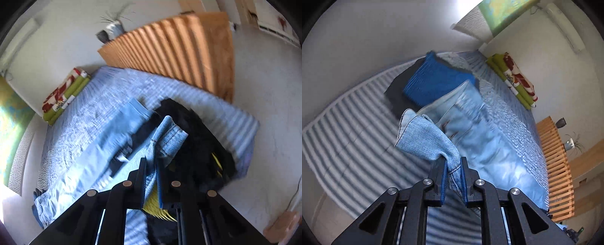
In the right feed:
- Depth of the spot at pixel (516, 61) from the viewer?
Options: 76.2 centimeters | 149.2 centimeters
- 149.2 centimeters
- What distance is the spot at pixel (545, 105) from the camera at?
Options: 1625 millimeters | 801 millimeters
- 1625 millimeters
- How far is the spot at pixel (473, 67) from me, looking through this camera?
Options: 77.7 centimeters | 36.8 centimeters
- 77.7 centimeters
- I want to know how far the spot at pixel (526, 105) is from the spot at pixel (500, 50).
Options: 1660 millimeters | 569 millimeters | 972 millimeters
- 972 millimeters
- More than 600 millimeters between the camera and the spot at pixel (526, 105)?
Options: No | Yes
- Yes
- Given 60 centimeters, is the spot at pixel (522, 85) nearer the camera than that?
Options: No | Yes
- No
